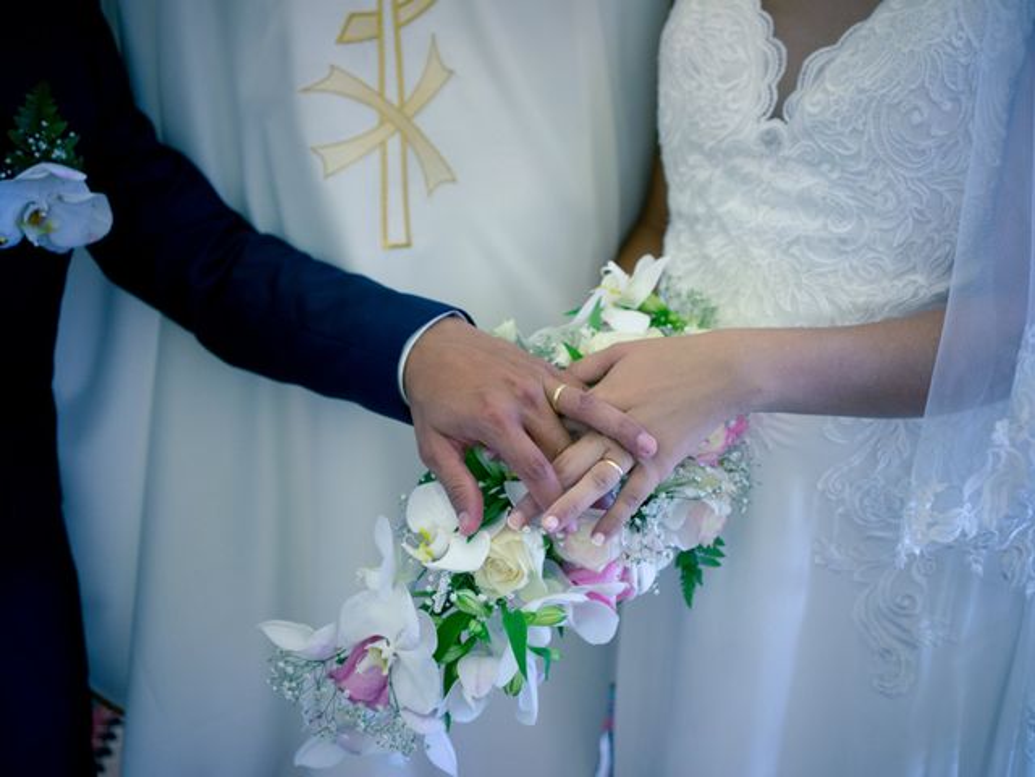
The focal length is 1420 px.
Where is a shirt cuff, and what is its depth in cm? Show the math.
Position in the image: (414, 342)
Opposite edges: (400, 395), (448, 311)
Span in pixels = sqrt((448 - 400)^2 + (395 - 311)^2) = 97 px
Physical span: about 7.1 cm
Distance = focal length * physical span / span in pixels = 1420 * 7.1 / 97 = 103.9 cm
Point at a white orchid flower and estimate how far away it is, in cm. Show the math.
Position in the image: (393, 645)
Opposite edges: (359, 593), (434, 708)
Span in pixels = sqrt((434 - 359)^2 + (708 - 593)^2) = 137 px
Physical span: about 8.4 cm
Distance = focal length * physical span / span in pixels = 1420 * 8.4 / 137 = 87.1 cm
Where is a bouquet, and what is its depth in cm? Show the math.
Position in the image: (503, 572)
Opposite edges: (299, 761), (712, 319)
Span in pixels = sqrt((712 - 299)^2 + (761 - 319)^2) = 605 px
Physical span: about 38.7 cm
Distance = focal length * physical span / span in pixels = 1420 * 38.7 / 605 = 90.8 cm
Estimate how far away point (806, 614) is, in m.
1.062
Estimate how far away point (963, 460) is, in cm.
92.1
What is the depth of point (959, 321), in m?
0.910
